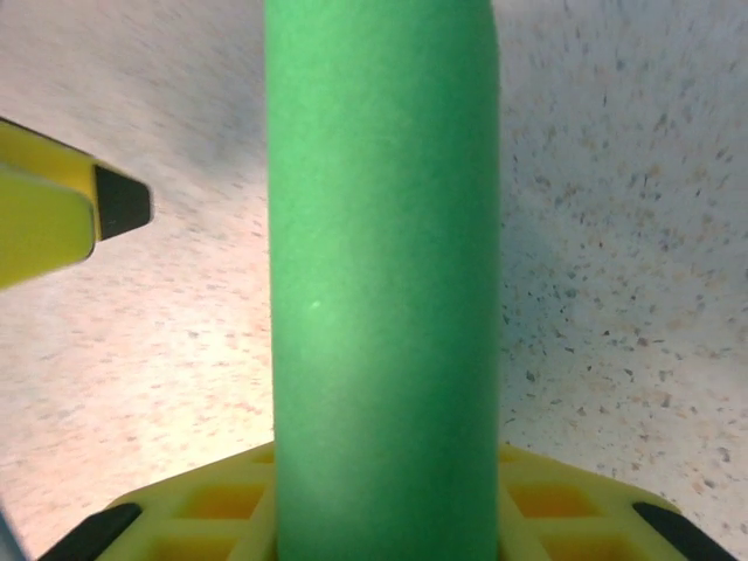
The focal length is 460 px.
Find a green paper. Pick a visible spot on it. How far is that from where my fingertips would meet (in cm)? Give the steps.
Where the fingertips would meet: at (382, 455), depth ≈ 9.3 cm
Green paper: at (382, 90), depth ≈ 5.3 cm
Forward = object depth − fingertip depth = 5.3 − 9.3 = -4.0 cm
Right of the fingertips ≈ -0.1 cm
Down from the fingertips ≈ -5.7 cm
Distance = √(forward² + right² + down²) = √((-4.0)² + (-0.1)² + (-5.7)²) = 7.0 cm
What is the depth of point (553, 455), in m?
0.169
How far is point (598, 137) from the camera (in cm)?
17.5
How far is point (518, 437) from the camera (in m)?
0.175
